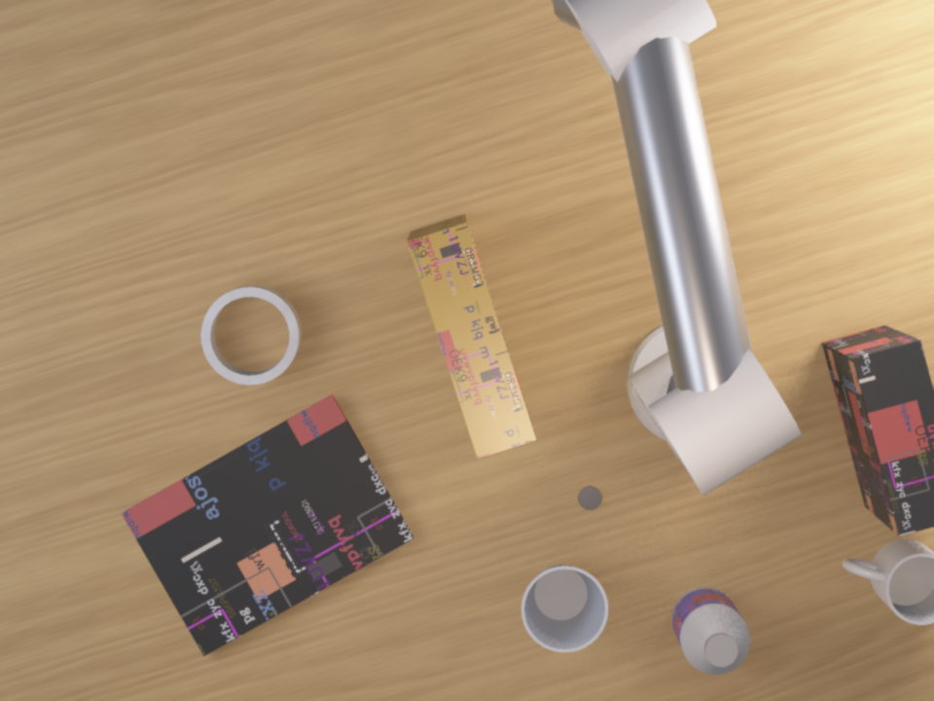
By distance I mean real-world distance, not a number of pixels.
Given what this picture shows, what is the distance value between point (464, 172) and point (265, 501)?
0.37 meters

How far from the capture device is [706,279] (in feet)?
7.95

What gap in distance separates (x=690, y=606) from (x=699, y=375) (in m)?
0.34

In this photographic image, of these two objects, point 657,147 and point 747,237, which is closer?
point 657,147

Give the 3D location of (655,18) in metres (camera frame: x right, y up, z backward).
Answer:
(0.162, 0.285, -2.418)

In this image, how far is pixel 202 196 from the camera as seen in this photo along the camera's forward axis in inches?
107.50

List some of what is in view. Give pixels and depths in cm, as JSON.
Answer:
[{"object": "coin", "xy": [590, 498], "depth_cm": 275.2}, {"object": "box", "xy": [471, 337], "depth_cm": 244.8}]

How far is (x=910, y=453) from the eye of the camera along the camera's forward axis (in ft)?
8.34

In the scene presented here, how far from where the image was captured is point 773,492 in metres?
2.75

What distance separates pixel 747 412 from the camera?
241.1 centimetres

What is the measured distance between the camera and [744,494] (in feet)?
9.04

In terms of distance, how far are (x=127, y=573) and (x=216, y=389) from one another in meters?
0.20

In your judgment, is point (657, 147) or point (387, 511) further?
point (387, 511)

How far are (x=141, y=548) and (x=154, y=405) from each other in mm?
140

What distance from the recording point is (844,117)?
2729mm

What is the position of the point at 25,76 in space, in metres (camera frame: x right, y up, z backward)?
(-0.428, 0.266, -2.721)

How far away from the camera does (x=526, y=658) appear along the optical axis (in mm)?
2766
